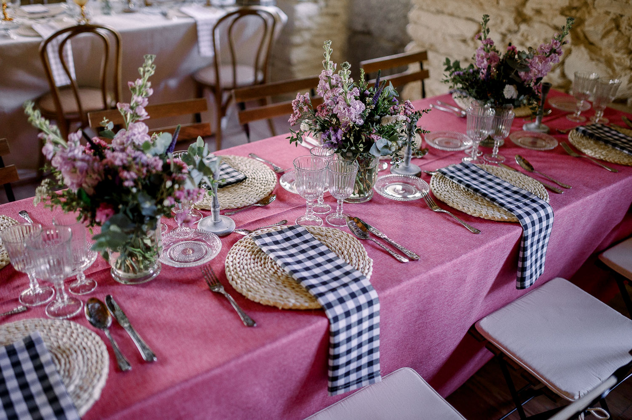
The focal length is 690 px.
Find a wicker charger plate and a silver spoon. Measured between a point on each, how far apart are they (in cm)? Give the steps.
Wicker charger plate: pixel (276, 279), depth ~ 151.2 cm
Silver spoon: pixel (104, 324), depth ~ 137.6 cm
Gap across the image ~ 34.2 cm
Depth gap = 151.2 - 137.6 = 13.6 cm
Distance = sqrt(gap across the image**2 + depth gap**2) = sqrt(34.2**2 + 13.6**2) = 36.8 cm
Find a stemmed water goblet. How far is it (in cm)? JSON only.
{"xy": [55, 267], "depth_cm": 137.2}
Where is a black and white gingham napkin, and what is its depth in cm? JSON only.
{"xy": [336, 304], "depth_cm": 142.4}
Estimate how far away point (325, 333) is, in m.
1.431
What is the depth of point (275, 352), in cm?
136.1
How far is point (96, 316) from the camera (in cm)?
138.7
